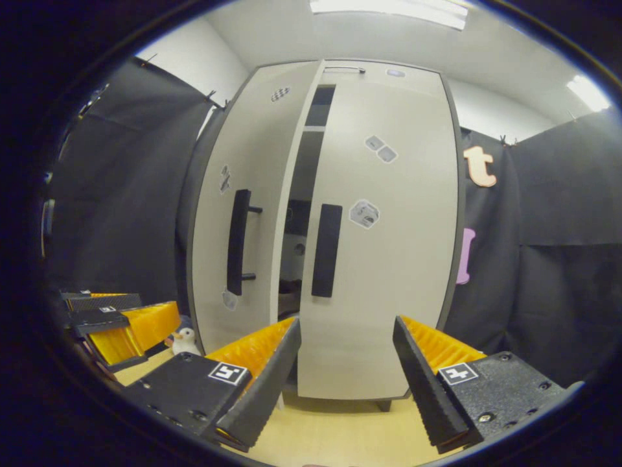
**The spot at pixel [170, 267] farther than the shoe cabinet at [381, 259] by? Give it in cm. Answer in a sentence.**
How much farther the spot at pixel [170, 267] is than the shoe cabinet at [381, 259] from the camera: 51.9 cm.

**Give the depth of the spot at pixel [462, 294] relative to the camera. Give it in cm. Answer in a sentence.**
Along the camera's viewing axis, the spot at pixel [462, 294] is 70.3 cm out.

**Depth to the spot at pixel [343, 245], please. Give it in cm. Answer in a sentence.**
As far as I can tell, the spot at pixel [343, 245] is 31.5 cm from the camera.

**Is the spot at pixel [475, 161] nearer the camera than the spot at pixel [317, 385], or is it the reverse? Answer in a sentence.**
Between the spot at pixel [475, 161] and the spot at pixel [317, 385], the lens is nearest to the spot at pixel [317, 385].

**The spot at pixel [170, 267] from the shoe cabinet at [381, 259], distance? Give it in cm. Answer in a sentence.**
From the spot at pixel [170, 267] to the shoe cabinet at [381, 259] it is 96.3 cm.

